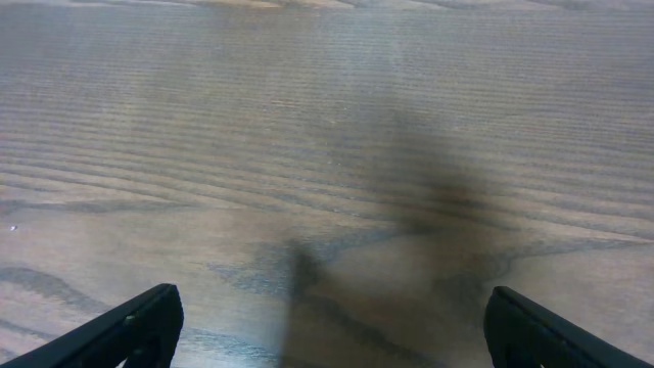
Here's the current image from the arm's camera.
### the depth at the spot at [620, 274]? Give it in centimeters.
16.5

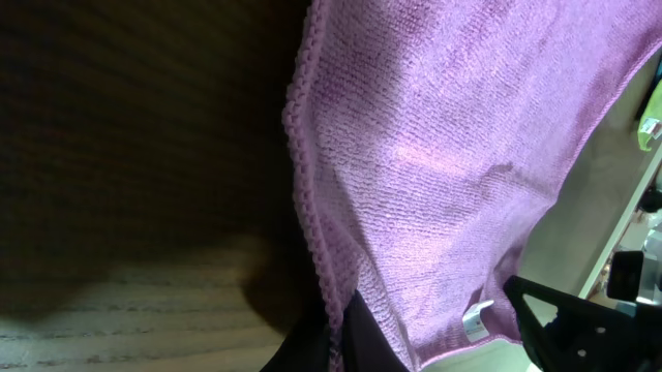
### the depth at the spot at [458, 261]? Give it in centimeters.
21.7

